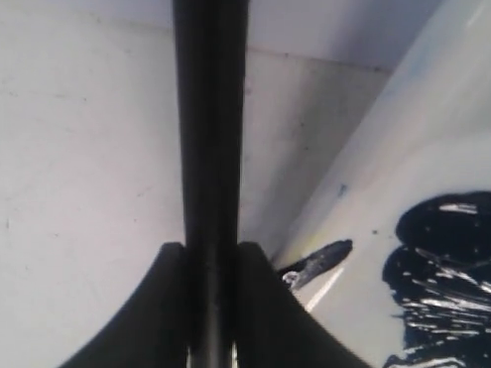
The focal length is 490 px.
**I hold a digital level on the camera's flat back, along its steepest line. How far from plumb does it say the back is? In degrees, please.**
51°

